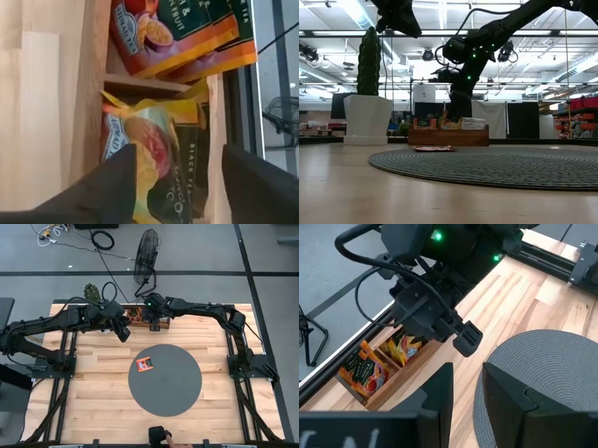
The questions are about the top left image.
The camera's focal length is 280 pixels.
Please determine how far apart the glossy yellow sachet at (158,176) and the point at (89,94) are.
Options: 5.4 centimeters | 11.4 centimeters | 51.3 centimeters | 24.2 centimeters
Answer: 5.4 centimeters
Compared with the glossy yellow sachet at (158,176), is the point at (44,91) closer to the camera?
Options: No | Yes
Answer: No
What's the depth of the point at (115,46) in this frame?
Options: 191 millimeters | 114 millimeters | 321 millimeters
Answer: 191 millimeters
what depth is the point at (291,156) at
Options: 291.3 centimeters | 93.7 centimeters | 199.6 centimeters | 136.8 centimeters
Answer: 136.8 centimeters
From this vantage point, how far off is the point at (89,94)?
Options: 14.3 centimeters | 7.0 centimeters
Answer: 14.3 centimeters
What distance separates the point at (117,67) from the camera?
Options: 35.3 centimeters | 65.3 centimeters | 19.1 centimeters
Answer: 19.1 centimeters
